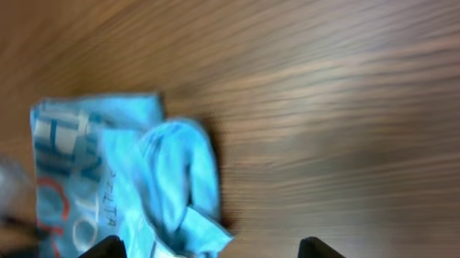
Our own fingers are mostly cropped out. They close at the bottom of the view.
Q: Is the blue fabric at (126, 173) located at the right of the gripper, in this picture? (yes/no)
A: No.
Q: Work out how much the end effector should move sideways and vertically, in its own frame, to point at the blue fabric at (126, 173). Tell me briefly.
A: Go 3.2 inches left and 2.9 inches down.
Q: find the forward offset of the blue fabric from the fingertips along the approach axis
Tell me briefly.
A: Approximately 6.8 inches.
